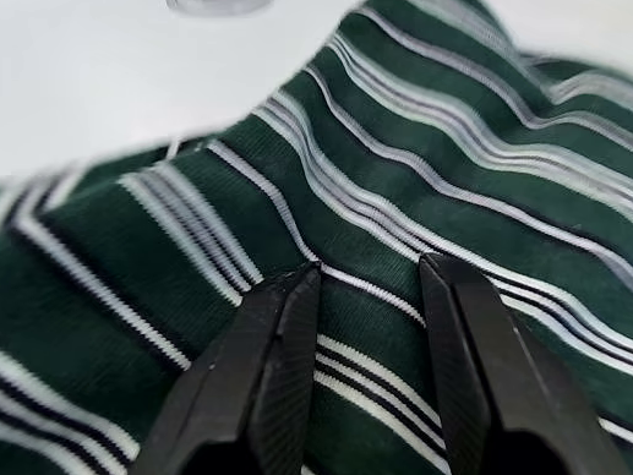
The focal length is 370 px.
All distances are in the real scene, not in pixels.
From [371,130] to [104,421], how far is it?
0.346 ft

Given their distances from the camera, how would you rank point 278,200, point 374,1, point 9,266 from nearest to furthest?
point 9,266 → point 278,200 → point 374,1

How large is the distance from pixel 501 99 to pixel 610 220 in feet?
0.181

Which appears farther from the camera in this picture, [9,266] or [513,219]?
[513,219]

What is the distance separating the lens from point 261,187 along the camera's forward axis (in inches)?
3.88

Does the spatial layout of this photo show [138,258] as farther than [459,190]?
No

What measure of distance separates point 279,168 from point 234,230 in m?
0.023

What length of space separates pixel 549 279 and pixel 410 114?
0.223 ft

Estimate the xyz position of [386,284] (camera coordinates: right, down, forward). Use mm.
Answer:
(19, 13, 96)

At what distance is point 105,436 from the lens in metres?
0.073

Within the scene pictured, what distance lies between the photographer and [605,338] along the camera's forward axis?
0.296ft

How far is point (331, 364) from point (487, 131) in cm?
9.4

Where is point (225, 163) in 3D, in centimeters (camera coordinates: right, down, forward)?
(-2.3, -1.9, 9.6)

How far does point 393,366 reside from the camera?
0.283ft

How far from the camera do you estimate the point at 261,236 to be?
0.317 ft

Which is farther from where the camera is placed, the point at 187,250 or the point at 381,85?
the point at 381,85

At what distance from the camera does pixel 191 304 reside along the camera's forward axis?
0.085 m

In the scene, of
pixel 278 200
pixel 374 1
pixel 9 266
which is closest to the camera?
pixel 9 266

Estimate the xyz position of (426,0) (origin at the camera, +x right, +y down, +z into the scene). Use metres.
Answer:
(0.041, -0.087, 0.140)

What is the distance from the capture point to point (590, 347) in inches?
3.54

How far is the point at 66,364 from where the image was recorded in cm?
7.3

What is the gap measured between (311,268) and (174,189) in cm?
3.7

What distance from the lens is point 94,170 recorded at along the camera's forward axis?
10.8 cm
